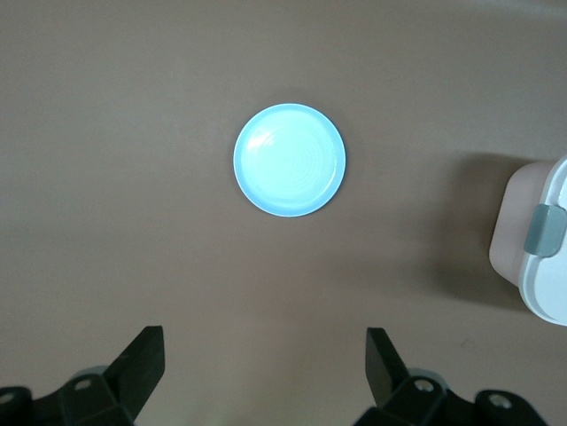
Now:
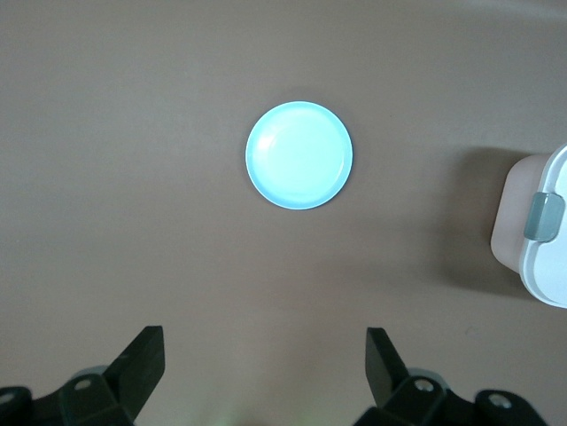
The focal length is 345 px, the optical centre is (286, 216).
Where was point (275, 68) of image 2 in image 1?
[265, 68]
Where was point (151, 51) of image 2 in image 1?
[135, 49]
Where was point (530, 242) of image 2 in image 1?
[530, 257]
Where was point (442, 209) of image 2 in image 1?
[439, 218]
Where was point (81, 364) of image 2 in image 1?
[64, 373]
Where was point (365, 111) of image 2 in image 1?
[359, 114]
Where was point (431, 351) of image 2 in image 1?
[425, 364]
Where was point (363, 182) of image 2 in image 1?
[357, 188]
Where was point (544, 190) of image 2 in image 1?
[546, 202]
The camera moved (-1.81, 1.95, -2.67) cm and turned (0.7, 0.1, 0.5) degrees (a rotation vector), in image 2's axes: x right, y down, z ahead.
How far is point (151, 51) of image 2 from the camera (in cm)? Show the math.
Same point in image 1: (135, 49)
Lens distortion: small
With the camera's turn undone = (135, 49) rotated by (-0.7, -0.1, -0.5) degrees = (134, 55)
Parallax in x = 134 - 151 = -17 px
Pixels from centre = 134 - 286 = -152 px
Depth = (focal length · move right - pixels from centre · move ahead) / parallax = (345 · (-1.81) - (-152) · (-2.67)) / (-17) = (-624.45 - 405.84) / (-17) = -1030.29 / (-17) = 60.6 cm
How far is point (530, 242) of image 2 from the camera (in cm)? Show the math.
Same point in image 1: (530, 257)
Lens distortion: small
With the camera's turn undone = (530, 257) rotated by (-0.7, -0.1, -0.5) degrees = (530, 259)
Parallax in y = 259 - 242 = 17 px
Pixels from centre = 259 - 216 = 43 px
Depth = (focal length · move down - pixels from centre · move ahead) / parallax = (345 · 1.95 - 43 · (-2.67)) / 17 = (672.75 - (-114.81)) / 17 = 787.56 / 17 = 46.3 cm
